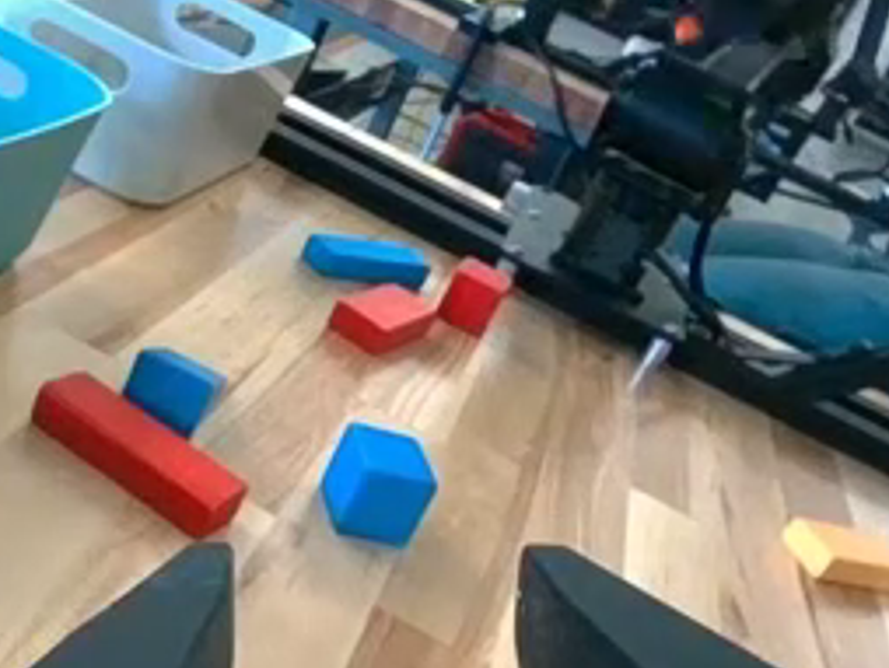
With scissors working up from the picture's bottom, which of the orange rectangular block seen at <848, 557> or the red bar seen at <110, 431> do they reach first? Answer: the orange rectangular block
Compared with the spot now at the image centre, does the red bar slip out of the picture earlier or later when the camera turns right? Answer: earlier
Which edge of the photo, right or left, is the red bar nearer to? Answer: left
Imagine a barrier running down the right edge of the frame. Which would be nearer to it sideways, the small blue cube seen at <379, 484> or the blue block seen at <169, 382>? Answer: the small blue cube
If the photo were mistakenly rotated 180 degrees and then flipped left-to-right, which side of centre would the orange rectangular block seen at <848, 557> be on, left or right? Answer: right
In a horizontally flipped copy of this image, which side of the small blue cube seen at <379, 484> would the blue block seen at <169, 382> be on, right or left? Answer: right
